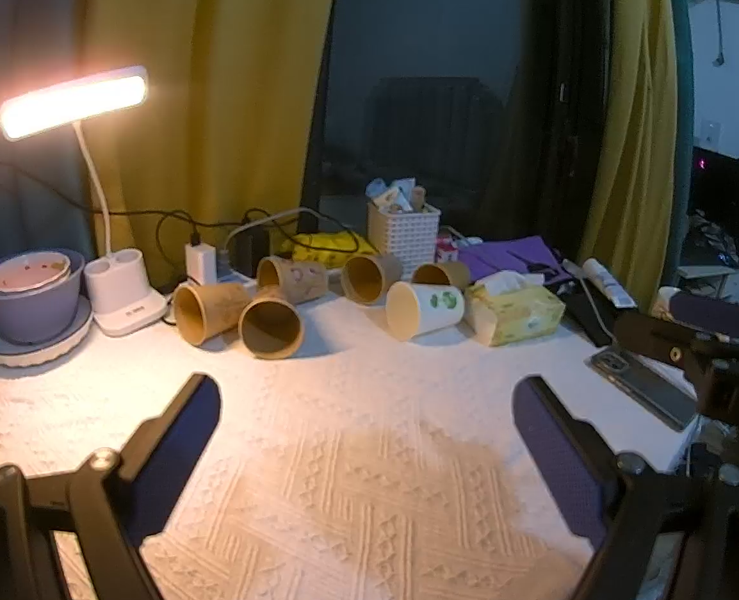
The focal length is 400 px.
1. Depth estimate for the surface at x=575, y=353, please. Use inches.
The camera sees the surface at x=575, y=353 at a depth of 18.8 in.
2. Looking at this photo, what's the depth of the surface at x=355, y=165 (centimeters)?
In camera coordinates, the surface at x=355, y=165 has a depth of 79.6 cm.
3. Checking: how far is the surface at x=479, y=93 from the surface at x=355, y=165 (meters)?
The straight-line distance between the surface at x=479, y=93 and the surface at x=355, y=165 is 0.459 m.
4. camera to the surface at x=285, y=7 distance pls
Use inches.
The surface at x=285, y=7 sits 16.1 in from the camera.
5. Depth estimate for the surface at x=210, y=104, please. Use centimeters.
In this image, the depth of the surface at x=210, y=104 is roughly 44.3 cm.
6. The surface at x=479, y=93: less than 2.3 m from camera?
Yes.
